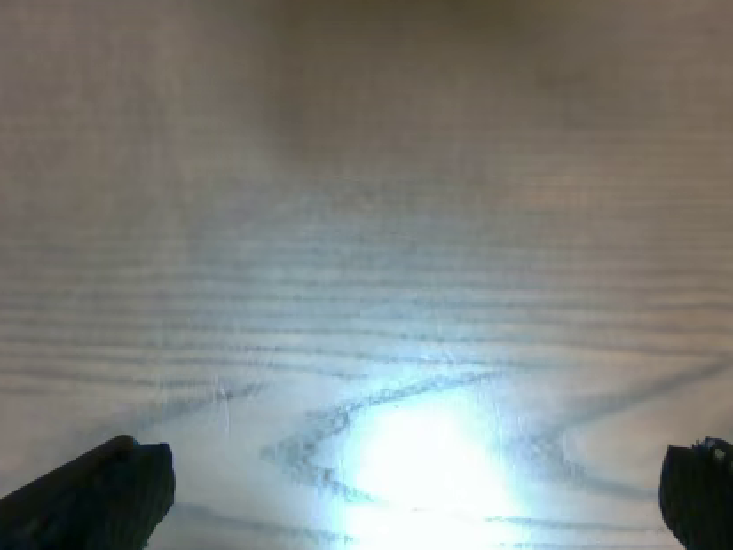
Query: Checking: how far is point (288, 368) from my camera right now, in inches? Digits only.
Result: 9.9
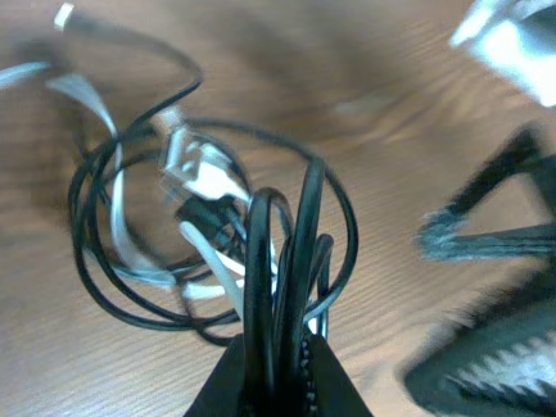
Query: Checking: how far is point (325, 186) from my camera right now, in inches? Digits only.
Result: 14.6
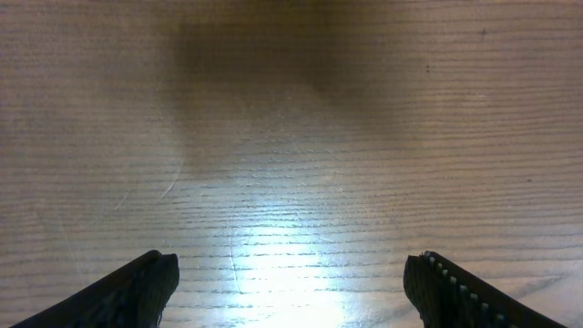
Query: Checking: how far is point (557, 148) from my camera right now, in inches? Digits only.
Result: 7.4
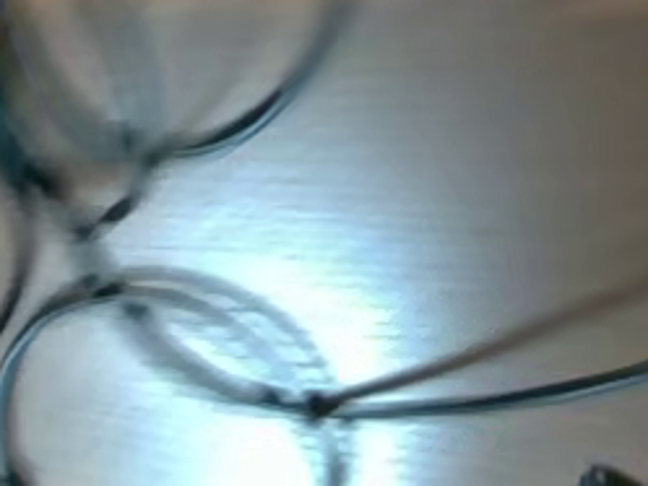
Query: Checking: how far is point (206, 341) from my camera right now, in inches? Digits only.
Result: 10.3
